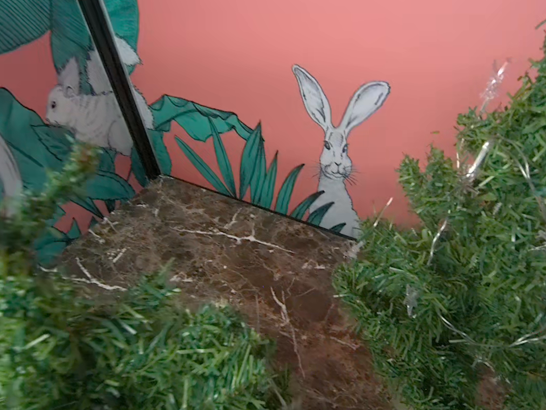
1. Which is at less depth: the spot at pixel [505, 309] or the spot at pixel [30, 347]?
the spot at pixel [30, 347]
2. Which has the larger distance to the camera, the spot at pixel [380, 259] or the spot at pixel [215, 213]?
the spot at pixel [215, 213]
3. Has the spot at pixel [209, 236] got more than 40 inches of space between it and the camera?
no
